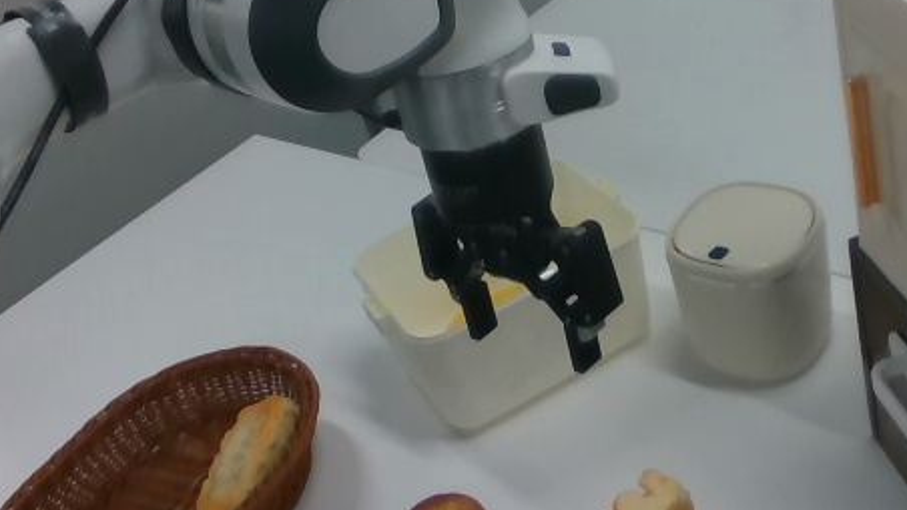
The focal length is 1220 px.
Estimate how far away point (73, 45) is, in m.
0.627
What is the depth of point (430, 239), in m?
0.800
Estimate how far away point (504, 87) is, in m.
0.679
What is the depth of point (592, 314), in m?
0.729
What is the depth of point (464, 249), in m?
0.768
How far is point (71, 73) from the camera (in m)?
0.627
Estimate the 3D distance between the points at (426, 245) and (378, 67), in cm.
22.1
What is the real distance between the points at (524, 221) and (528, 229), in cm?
0.6
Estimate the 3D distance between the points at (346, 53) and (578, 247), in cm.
19.3
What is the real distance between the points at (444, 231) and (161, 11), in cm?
23.6
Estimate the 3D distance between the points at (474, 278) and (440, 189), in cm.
11.0
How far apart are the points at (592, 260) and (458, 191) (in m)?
0.090
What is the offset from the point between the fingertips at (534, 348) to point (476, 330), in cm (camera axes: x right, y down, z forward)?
-4.0, -1.0, 1.8
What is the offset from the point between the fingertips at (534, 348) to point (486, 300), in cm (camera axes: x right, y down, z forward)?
-3.3, -3.0, 2.1
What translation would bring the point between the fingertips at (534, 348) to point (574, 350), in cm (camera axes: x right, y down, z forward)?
2.6, -0.4, -4.5
